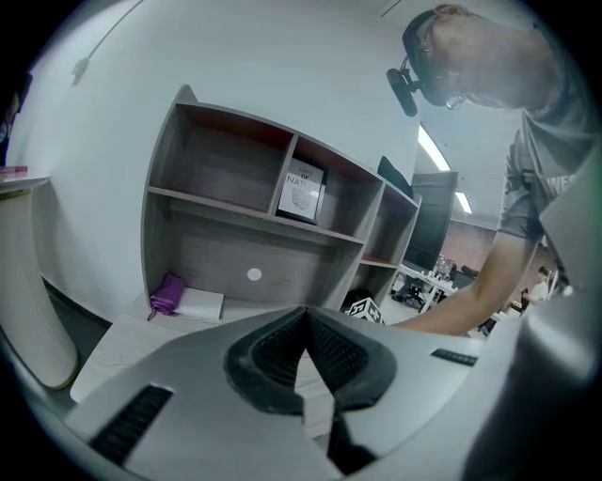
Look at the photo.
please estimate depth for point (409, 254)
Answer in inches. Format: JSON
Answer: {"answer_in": 35.1}
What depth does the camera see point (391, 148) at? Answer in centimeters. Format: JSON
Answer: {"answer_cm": 53.6}
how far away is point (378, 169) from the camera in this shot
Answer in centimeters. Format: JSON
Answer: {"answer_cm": 48.0}
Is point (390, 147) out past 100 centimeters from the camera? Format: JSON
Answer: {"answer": false}
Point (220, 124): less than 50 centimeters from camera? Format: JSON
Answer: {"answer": true}
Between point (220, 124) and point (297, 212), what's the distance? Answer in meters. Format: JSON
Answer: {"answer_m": 0.335}
